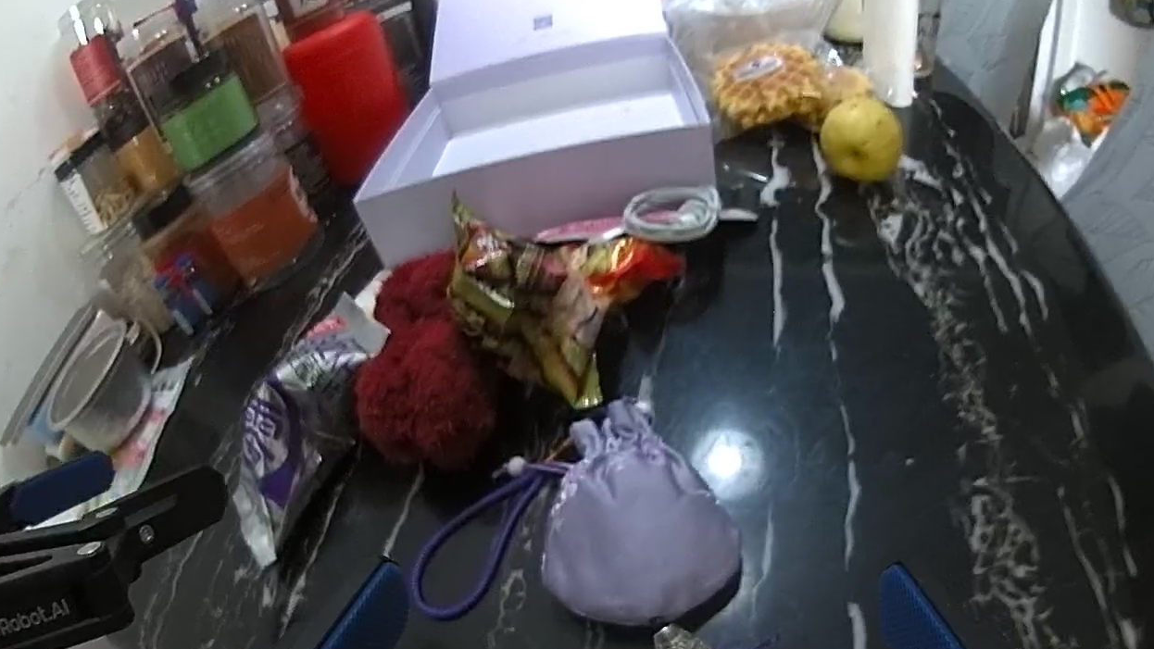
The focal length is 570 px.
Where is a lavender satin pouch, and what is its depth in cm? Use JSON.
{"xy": [642, 542], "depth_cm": 17.0}
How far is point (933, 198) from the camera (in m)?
0.318
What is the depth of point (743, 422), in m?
0.230
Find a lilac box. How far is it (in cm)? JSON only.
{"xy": [564, 104], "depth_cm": 47.3}
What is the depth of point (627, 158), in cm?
30.4
